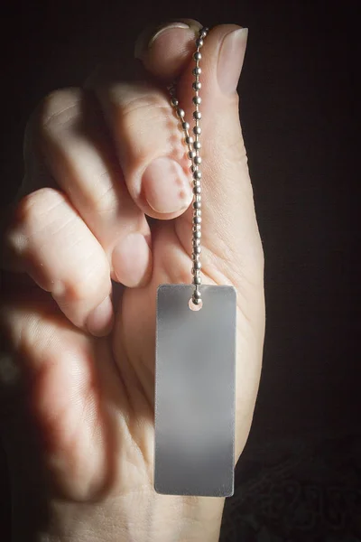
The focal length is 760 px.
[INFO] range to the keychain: 199 millimeters
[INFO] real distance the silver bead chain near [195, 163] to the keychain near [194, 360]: 52 millimeters
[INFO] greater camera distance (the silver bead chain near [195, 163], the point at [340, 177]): The point at [340, 177]
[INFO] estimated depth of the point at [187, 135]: 204 millimeters
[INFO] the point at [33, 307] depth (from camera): 229 millimeters
